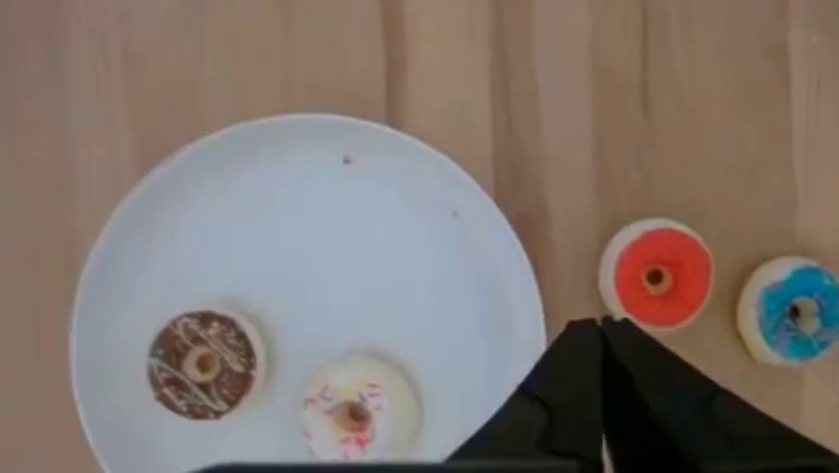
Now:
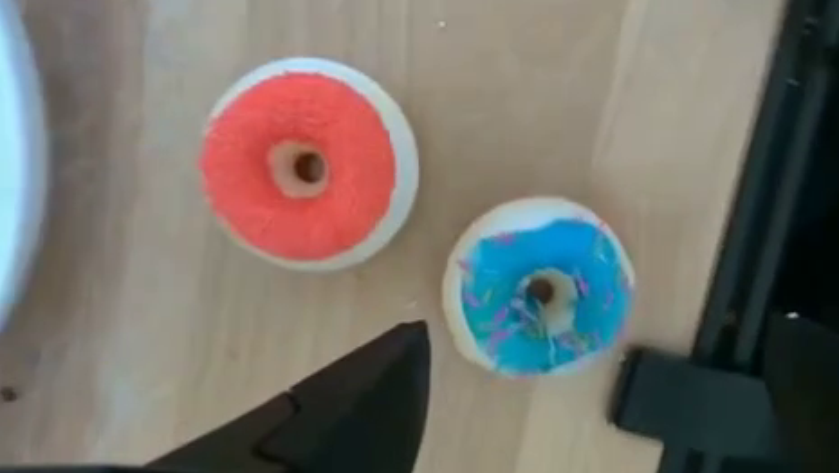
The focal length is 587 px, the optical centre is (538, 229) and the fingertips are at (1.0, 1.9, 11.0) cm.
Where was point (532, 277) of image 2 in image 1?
[790, 304]
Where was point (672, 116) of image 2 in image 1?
[836, 190]
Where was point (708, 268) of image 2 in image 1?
out of view
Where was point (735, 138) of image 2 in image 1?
out of view
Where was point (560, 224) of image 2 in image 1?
[798, 272]
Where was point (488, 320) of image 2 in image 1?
[774, 334]
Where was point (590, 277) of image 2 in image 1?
[825, 296]
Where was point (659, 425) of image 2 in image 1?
out of view
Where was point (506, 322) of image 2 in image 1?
[784, 333]
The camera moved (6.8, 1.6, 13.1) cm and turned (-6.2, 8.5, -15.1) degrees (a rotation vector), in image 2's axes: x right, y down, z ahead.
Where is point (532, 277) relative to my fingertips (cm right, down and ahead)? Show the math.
Match in image 1: (790, 304)
Lens distortion: small
Without the rotation = (790, 304) rotated by (6.2, -8.5, 15.1) degrees = (673, 287)
Parallax in x = 673 - 532 = 141 px
Pixels from centre = 673 - 538 = 135 px
Depth = (focal length * move right - pixels from centre * move ahead) / parallax = (587 * 6.8 - 135 * 13.1) / 141 = (3991.6 - 1768.5) / 141 = 2223.1 / 141 = 15.8 cm
Right of the camera = (x - centre x) * depth / focal length = (532 - 538) * 15.8 / 587 = -0.2 cm
Down from the camera = (y - centre y) * depth / focal length = (277 - 229) * 15.8 / 587 = 1.3 cm
From the fingertips = (right, down, depth) - fingertips = (-0.2, 1.3, 15.8) - (1.0, 1.9, 11.0) = (-1.2, -0.6, 4.8) cm
Between the fingers? no
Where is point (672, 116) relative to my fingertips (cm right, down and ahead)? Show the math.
Match in image 1: (836, 190)
Lens distortion: small
Without the rotation = (836, 190) rotated by (6.2, -8.5, 15.1) degrees = (744, 195)
Parallax in y = 195 - 116 = 79 px
Pixels from centre = 195 - 229 = -34 px
Depth = (focal length * move down - pixels from centre * move ahead) / parallax = (587 * 1.6 - (-34) * 13.1) / 79 = (939.2 - (-445.4)) / 79 = 1384.6 / 79 = 17.5 cm
Right of the camera = (x - centre x) * depth / focal length = (672 - 538) * 17.5 / 587 = 4.0 cm
Down from the camera = (y - centre y) * depth / focal length = (116 - 229) * 17.5 / 587 = -3.4 cm
From the fingertips = (right, down, depth) - fingertips = (4.0, -3.4, 17.5) - (1.0, 1.9, 11.0) = (3.0, -5.3, 6.5) cm
Between the fingers? no
